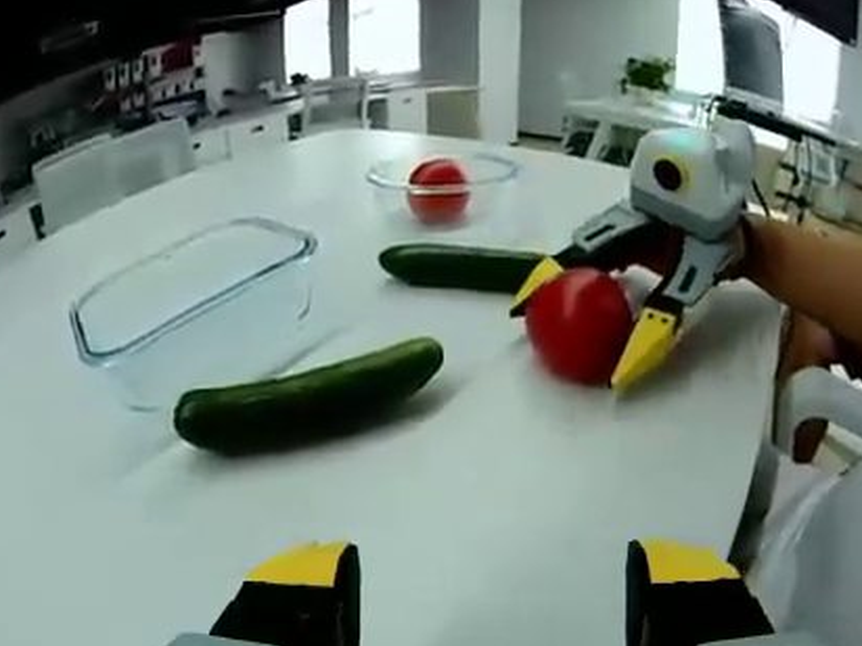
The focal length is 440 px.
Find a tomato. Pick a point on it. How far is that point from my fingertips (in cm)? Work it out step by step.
Where the fingertips would meet: pixel (482, 497), depth ≈ 12.4 cm
Tomato: pixel (576, 320), depth ≈ 24.7 cm
Ahead = object depth - fingertip depth = 24.7 - 12.4 = 12.3 cm
Right of the fingertips ≈ 5.1 cm
Down from the fingertips ≈ -5.4 cm
Distance = sqrt(ahead^2 + right^2 + down^2) = sqrt(12.3^2 + 5.1^2 + (-5.4)^2) = 14.4 cm
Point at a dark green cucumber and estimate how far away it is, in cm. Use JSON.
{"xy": [331, 400], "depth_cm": 21.7}
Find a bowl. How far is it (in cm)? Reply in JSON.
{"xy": [206, 312], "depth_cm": 22.9}
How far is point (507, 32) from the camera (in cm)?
354.2
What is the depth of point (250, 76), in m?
5.601
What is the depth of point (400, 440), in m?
0.227
